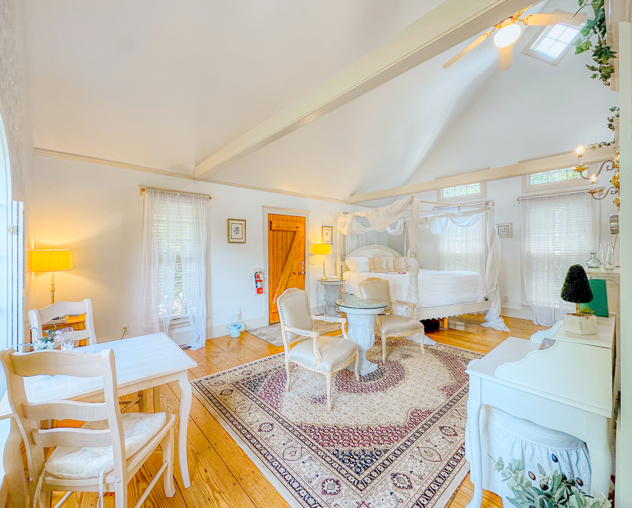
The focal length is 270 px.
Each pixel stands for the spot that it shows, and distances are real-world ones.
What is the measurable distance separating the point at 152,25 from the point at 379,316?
3641 millimetres

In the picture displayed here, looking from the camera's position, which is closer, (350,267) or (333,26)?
(333,26)

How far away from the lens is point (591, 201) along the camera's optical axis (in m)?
4.36

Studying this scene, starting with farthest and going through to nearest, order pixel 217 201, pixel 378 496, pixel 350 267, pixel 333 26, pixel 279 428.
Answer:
pixel 350 267
pixel 217 201
pixel 333 26
pixel 279 428
pixel 378 496

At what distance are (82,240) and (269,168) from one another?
2676 millimetres

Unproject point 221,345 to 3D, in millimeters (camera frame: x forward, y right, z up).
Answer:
(3947, -1377, -1321)

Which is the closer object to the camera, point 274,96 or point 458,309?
point 274,96

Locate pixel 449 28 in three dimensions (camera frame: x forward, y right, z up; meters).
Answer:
(1.41, 0.69, 1.17)

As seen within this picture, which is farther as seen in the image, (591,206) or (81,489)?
(591,206)

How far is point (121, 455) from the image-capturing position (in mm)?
1127

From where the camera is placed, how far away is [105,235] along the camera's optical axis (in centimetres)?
333

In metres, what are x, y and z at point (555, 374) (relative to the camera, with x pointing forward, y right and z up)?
(1.08, 0.95, -0.48)

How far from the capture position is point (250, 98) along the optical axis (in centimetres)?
311

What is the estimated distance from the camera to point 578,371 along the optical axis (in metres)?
1.04

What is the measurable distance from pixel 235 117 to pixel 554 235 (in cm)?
553

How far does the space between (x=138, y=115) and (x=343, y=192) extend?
394 centimetres

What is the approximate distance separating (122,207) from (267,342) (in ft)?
8.67

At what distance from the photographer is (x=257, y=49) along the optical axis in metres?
2.63

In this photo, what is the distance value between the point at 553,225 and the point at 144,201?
6557 mm

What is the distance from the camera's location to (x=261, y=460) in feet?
5.84

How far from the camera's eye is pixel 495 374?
4.06ft

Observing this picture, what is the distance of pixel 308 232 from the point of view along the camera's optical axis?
18.4 ft

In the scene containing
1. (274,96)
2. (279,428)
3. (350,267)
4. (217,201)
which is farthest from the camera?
(350,267)
